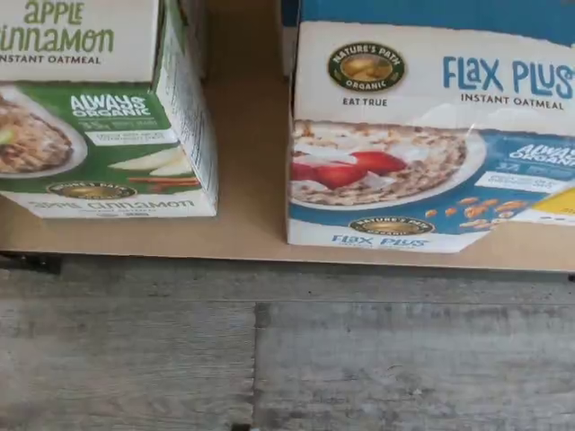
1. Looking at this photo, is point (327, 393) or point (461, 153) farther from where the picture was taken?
Point (327, 393)
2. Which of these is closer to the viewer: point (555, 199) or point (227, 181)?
Point (555, 199)
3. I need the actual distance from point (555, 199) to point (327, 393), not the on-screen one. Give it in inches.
9.4 inches
